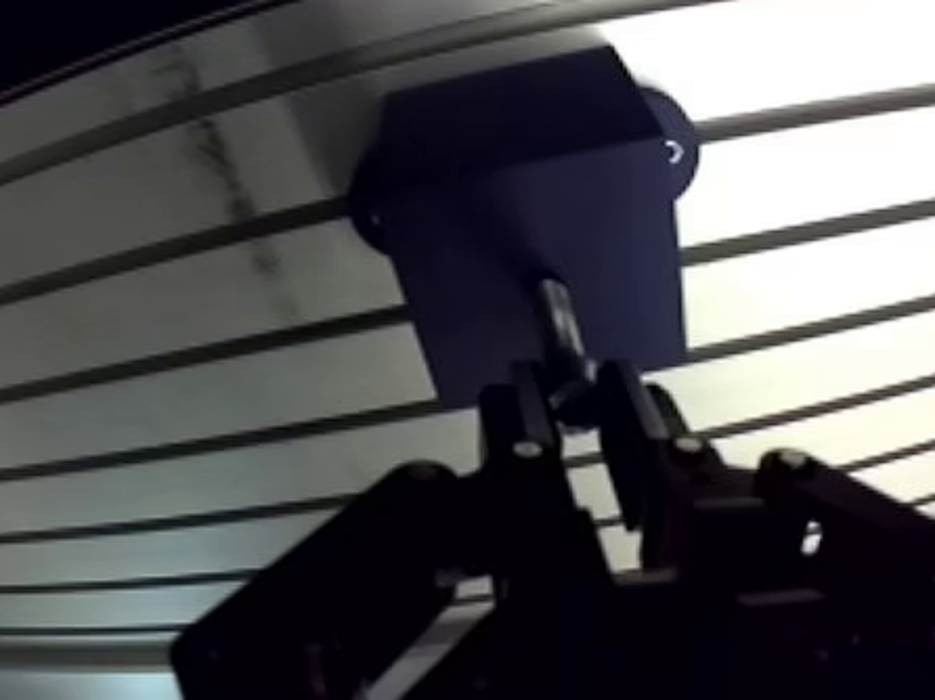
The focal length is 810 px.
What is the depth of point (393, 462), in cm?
35.6
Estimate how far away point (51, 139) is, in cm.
25.8
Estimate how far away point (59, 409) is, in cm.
34.0
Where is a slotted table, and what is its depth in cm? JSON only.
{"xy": [847, 143], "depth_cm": 25.8}
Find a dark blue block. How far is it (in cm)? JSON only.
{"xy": [476, 166], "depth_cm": 19.5}
